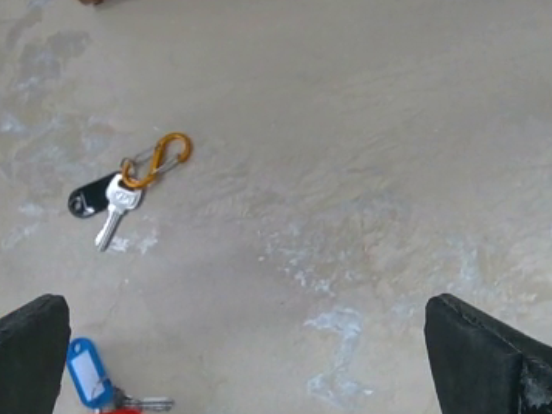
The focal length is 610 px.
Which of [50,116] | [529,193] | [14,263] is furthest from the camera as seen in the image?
[50,116]

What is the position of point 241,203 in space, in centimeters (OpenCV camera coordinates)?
(-2.2, -0.2, 39.2)

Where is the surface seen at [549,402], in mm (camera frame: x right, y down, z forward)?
(40, 29, 89)

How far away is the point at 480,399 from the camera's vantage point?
0.116 meters

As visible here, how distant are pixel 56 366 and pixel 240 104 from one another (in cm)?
29.6

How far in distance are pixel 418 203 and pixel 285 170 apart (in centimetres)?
8.5

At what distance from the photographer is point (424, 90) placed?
15.22 inches

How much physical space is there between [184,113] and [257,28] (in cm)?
7.7

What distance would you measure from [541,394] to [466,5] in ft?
1.154

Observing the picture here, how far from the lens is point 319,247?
0.373 metres

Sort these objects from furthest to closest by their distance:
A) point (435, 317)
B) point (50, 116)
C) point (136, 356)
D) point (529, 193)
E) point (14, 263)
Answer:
1. point (50, 116)
2. point (14, 263)
3. point (136, 356)
4. point (529, 193)
5. point (435, 317)

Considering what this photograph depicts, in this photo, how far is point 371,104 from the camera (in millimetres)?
392

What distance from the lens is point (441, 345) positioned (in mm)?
139

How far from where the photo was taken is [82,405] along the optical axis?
377 mm

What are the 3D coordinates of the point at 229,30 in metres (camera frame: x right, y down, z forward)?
(-0.033, -0.123, 0.430)

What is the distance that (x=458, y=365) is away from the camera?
12.8cm

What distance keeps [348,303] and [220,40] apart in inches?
8.01

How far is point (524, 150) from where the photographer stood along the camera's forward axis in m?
0.363

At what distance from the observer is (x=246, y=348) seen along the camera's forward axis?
1.198ft

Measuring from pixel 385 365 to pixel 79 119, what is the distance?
0.892 ft

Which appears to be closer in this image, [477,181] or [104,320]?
[477,181]

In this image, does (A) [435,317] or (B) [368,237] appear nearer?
(A) [435,317]

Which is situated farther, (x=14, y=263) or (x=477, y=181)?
(x=14, y=263)
